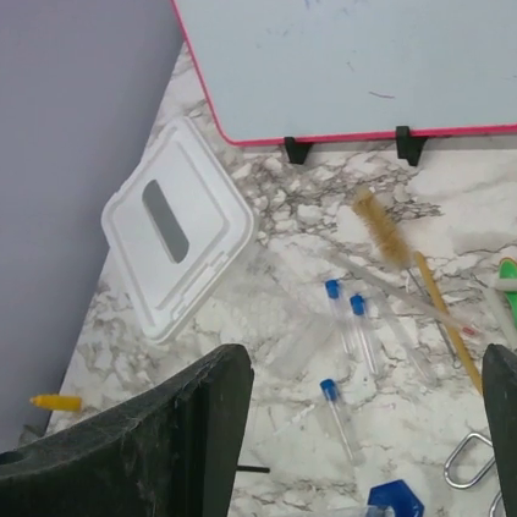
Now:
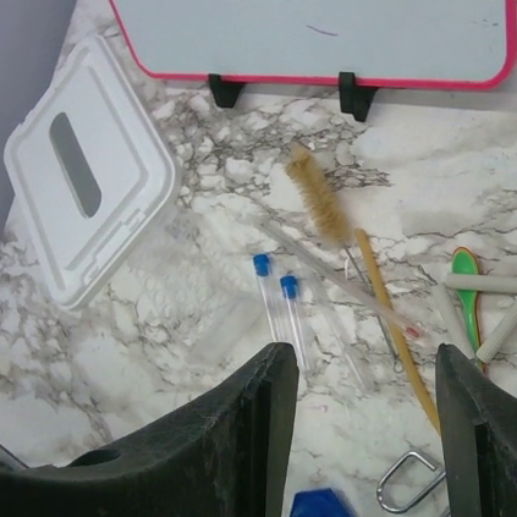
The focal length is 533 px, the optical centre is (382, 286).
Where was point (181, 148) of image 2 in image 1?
[258, 200]
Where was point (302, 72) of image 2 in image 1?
[364, 130]
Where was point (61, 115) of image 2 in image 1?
[152, 182]
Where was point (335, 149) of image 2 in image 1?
[393, 190]
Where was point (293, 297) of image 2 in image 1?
[362, 314]
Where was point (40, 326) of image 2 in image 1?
[131, 361]
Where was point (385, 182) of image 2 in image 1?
[437, 213]
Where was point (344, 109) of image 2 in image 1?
[400, 156]
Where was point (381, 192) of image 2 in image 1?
[434, 221]
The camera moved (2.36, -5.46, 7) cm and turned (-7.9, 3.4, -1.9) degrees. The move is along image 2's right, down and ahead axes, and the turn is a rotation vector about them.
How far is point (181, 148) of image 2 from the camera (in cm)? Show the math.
Match in image 1: (258, 200)
Lens distortion: small
With the camera's turn undone = (258, 200) rotated by (7.9, -3.4, 1.9) degrees = (224, 115)
Disparity in x = 224 - 181 = 43 px
Pixels from centre = 224 - 382 = -158 px
Depth = (focal length * move right - pixels from centre * move ahead) / disparity = (533 * 2.36 - (-158) * 7) / 43 = (1257.88 - (-1106)) / 43 = 2363.88 / 43 = 55.0 cm
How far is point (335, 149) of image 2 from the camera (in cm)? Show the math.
Match in image 1: (393, 190)
Lens distortion: small
With the camera's turn undone = (393, 190) rotated by (7.9, -3.4, 1.9) degrees = (366, 112)
Disparity in y = 112 - 149 = -37 px
Pixels from centre = 112 - 286 = -174 px
Depth = (focal length * move down - pixels from centre * move ahead) / disparity = (533 * (-5.46) - (-174) * 7) / (-37) = (-2910.18 - (-1218)) / (-37) = -1692.18 / (-37) = 45.7 cm
